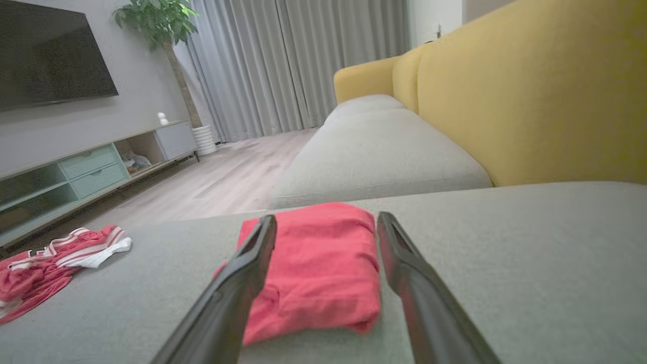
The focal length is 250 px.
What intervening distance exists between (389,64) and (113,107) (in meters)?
2.76

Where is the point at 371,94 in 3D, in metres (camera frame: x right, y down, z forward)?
(0.494, -1.131, 2.610)

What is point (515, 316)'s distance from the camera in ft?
0.63

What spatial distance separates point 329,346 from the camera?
199mm

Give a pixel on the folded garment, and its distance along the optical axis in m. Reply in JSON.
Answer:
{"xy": [324, 268], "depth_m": 0.220}

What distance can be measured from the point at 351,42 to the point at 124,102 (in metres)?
2.74

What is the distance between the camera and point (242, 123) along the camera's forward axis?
3.88m

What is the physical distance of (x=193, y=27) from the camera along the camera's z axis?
2750 millimetres

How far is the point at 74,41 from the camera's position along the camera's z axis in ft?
6.50

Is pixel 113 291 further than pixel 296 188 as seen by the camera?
No

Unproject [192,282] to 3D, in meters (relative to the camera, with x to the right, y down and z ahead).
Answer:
(-0.162, 0.098, 0.306)

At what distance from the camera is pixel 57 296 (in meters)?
0.34

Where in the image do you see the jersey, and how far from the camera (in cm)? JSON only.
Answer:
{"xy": [46, 268], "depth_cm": 37.5}

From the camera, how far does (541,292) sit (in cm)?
20.4

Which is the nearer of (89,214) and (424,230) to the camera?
(424,230)

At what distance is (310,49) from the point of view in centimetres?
333.0

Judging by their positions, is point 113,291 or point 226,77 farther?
point 226,77

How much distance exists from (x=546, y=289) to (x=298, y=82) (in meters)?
3.81

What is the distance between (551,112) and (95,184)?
102.28 inches
